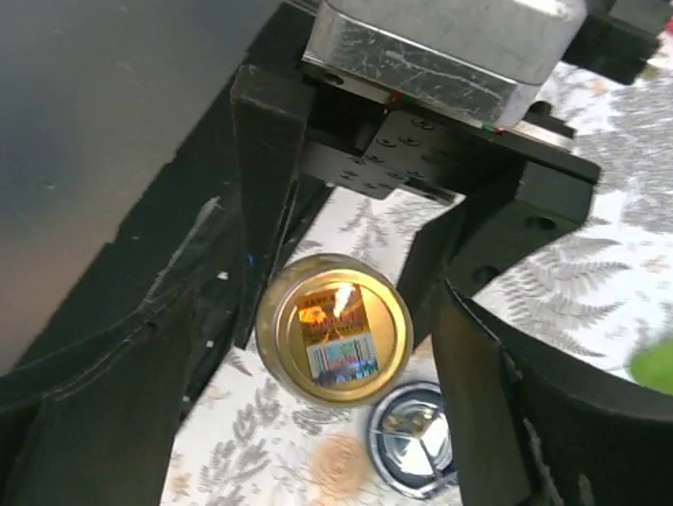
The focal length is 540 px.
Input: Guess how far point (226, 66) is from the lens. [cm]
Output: 46.3
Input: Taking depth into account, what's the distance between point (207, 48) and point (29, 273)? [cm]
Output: 24.3
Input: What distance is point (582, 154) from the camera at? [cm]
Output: 43.9
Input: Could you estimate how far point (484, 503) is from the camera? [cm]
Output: 10.3
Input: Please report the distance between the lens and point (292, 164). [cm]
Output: 15.7
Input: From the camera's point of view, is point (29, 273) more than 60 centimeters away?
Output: no
